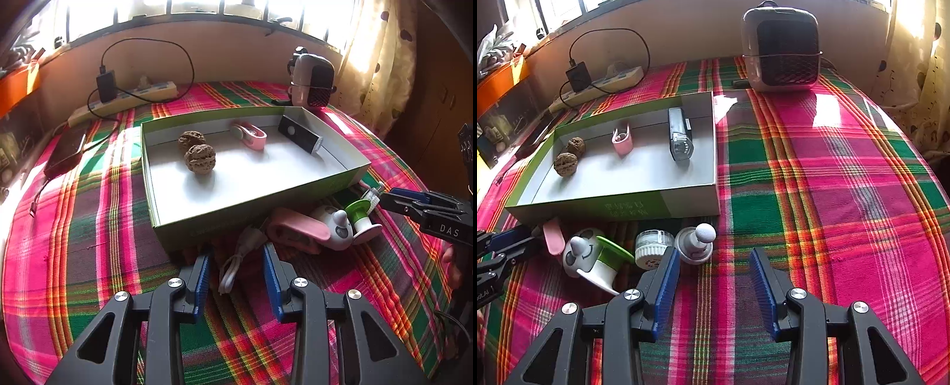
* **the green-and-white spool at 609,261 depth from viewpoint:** 12 cm.
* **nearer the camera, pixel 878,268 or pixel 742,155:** Pixel 878,268.
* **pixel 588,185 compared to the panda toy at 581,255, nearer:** The panda toy at 581,255.
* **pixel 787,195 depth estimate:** 17 cm.
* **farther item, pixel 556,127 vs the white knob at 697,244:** Pixel 556,127.
